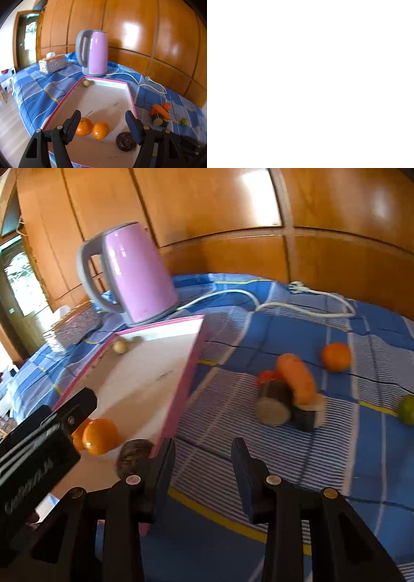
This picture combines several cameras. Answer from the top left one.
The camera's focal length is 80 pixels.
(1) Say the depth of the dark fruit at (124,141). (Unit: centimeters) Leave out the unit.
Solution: 12.0
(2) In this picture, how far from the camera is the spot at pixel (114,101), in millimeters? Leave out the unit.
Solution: 256
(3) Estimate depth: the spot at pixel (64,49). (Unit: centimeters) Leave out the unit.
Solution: 69.1
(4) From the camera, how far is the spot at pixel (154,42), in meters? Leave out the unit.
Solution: 0.359
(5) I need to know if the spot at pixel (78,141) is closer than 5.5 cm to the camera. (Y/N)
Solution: N.
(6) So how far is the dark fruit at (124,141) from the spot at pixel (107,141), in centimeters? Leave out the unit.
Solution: 3.9
